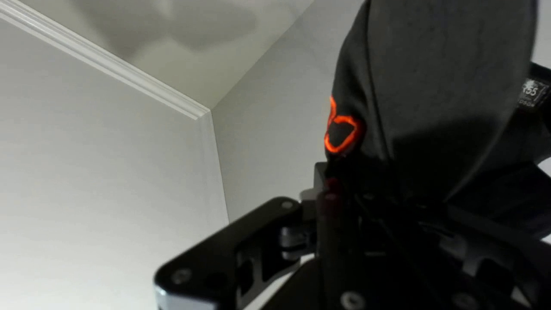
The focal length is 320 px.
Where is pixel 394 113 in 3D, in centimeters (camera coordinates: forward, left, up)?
(14.7, -5.4, 1.9)

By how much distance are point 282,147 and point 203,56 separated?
559 mm

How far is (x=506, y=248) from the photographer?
0.096 m

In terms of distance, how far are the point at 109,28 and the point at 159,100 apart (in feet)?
1.011

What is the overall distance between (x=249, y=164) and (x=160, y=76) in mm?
564

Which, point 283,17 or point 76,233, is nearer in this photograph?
point 76,233

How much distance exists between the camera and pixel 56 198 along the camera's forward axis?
786 mm

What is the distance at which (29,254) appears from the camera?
2.224ft

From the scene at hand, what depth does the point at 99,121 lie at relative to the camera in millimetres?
1029

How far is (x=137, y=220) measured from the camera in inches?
35.50

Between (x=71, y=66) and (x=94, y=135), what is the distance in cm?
30.8

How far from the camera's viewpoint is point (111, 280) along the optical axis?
755mm

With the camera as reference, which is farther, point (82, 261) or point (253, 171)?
point (253, 171)

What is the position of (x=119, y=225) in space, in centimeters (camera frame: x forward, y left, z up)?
(85.6, 42.8, -19.0)

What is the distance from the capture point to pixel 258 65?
1.366 metres

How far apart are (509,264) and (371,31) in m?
0.108

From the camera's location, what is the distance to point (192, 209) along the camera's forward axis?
106.4cm

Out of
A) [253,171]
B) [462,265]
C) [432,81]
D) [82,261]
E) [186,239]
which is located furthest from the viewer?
[253,171]

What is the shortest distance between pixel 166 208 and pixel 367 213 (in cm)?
97.2

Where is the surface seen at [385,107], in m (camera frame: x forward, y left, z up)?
(0.148, -0.051, 0.023)

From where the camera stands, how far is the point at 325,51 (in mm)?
1096

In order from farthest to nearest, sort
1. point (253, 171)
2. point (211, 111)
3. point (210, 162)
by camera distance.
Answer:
point (211, 111) > point (210, 162) > point (253, 171)

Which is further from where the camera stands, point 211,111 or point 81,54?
point 211,111
